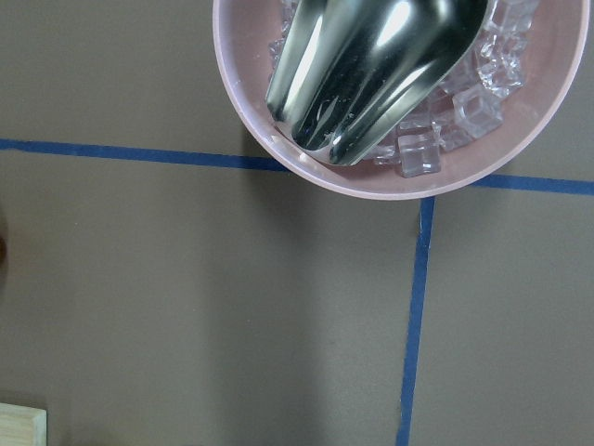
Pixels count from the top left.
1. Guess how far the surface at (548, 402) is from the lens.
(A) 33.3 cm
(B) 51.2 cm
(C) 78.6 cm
A
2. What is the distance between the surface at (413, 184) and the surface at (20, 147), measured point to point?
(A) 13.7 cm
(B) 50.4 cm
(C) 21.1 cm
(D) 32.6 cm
D
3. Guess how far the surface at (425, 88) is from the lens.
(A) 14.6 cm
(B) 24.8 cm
B
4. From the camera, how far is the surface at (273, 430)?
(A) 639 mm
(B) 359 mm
B
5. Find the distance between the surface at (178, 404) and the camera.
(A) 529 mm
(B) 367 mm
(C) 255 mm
B
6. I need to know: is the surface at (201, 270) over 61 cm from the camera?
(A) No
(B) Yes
A
